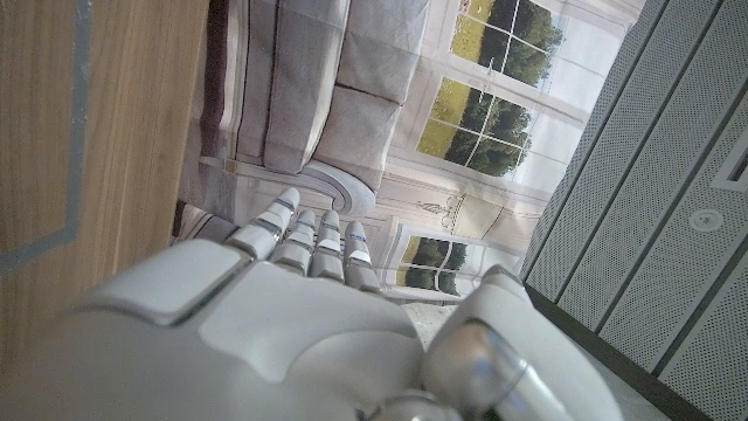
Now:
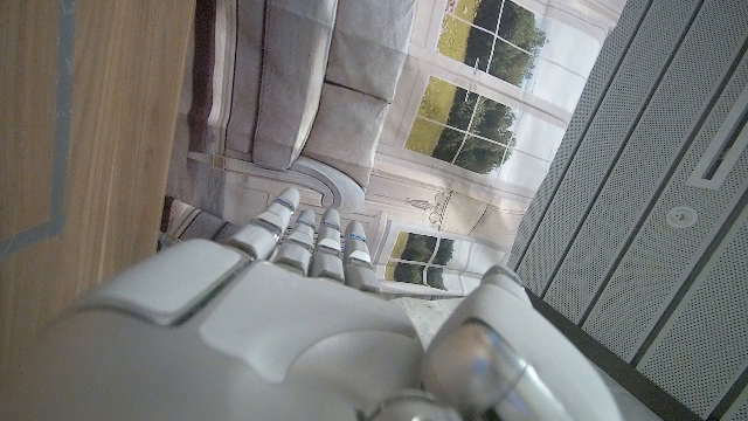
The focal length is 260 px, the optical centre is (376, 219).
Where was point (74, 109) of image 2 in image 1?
[88, 115]
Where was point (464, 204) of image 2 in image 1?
[477, 207]
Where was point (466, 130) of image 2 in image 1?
[481, 132]
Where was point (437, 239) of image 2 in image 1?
[450, 243]
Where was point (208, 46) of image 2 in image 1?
[220, 50]
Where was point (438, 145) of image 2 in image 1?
[451, 147]
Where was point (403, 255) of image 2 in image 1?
[415, 260]
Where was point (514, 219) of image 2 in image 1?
[529, 222]
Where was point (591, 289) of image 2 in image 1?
[609, 295]
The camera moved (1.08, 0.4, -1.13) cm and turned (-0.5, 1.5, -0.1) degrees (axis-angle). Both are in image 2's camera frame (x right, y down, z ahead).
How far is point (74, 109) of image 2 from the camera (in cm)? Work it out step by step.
In image 1: (88, 115)
Lens distortion: small, but non-square pixels can throw off triangulation
Estimated depth ≈ 27.6 cm
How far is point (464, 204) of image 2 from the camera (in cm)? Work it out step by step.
In image 1: (477, 207)
Lens distortion: small
Corrected for the turn = (477, 207) rotated by (0.5, -1.5, 0.1) degrees = (469, 205)
Disparity in x = 469 − 464 = 5 px, too small to triangulate
Estimated depth ≈ 72.8 cm
